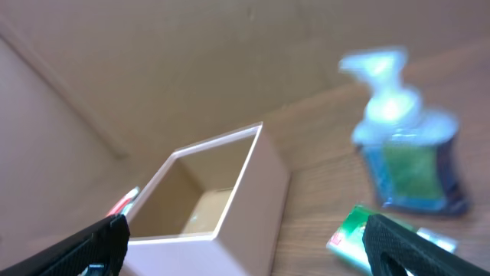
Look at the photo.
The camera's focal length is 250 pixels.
**Question:** Is the green-and-white Dettol packet near (346,244) to your left, gripper-wise? (yes/no)
**Answer:** No.

**Question:** Is the bottle to your left, gripper-wise? (yes/no)
**Answer:** No.

**Question:** Approach-axis distance from fingertips to the bottle, please. Give it in mm.
**Answer:** Estimated 119mm.

**Question:** find the forward offset of the green-and-white Dettol packet near (346,244) from the fingertips along the gripper's pointing direction
Give it in mm.
**Answer:** 99mm in the pointing direction.

